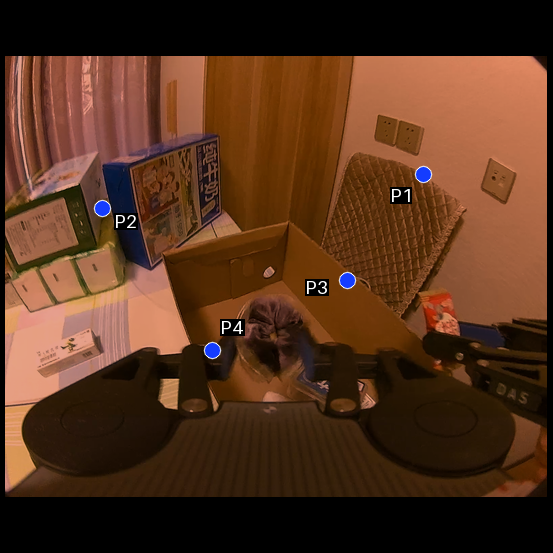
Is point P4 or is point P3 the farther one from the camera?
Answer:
Point P3
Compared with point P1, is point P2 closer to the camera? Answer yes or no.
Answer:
Yes
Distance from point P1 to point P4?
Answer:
73.8 centimetres
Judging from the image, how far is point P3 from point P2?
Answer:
51.9 centimetres
